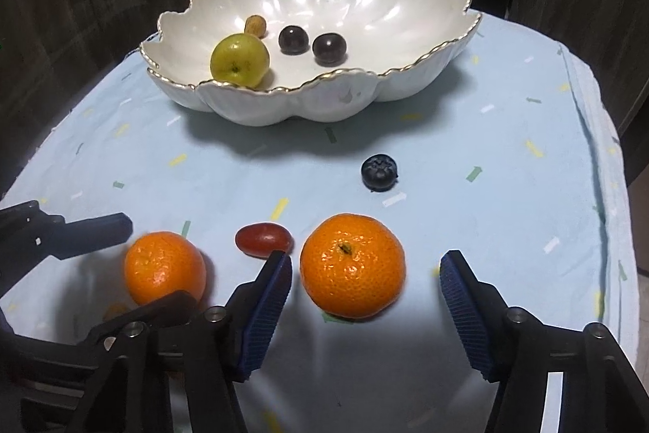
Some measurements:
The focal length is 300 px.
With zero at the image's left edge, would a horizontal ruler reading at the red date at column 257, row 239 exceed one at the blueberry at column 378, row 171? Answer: No.
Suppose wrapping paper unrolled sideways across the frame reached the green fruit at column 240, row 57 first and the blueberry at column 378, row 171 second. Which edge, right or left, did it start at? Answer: Left.
